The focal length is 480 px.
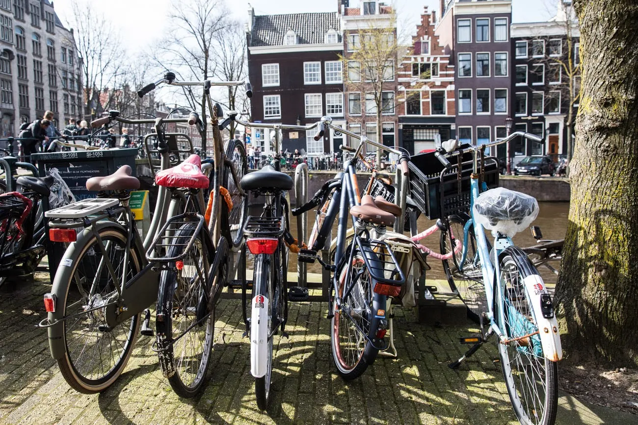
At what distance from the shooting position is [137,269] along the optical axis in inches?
109

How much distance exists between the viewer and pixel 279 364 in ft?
9.34

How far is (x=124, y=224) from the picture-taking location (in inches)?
104

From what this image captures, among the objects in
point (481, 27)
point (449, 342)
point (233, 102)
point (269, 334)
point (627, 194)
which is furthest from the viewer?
point (481, 27)

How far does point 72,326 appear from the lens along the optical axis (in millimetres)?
2412

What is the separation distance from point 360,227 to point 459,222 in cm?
165

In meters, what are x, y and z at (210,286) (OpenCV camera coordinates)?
(-0.56, 0.39, 2.53)

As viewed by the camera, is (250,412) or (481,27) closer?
(250,412)

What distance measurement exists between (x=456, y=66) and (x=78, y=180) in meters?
32.8

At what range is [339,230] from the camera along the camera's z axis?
117 inches

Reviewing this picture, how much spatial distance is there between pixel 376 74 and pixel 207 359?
90.6 ft

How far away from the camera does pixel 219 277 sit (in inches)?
106

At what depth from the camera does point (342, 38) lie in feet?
111

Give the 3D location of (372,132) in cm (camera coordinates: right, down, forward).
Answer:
(373, -559, 3362)

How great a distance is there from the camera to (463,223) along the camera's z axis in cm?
391

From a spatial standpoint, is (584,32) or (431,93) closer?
(584,32)

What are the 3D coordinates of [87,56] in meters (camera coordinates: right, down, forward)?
(-12.97, -8.74, 27.14)

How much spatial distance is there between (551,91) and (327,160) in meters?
13.9

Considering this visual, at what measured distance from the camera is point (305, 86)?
112 ft

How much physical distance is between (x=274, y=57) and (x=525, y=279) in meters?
34.3

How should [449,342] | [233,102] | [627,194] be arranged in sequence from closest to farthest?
[627,194] → [449,342] → [233,102]

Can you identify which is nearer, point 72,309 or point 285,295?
point 72,309

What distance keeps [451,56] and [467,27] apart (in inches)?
85.2
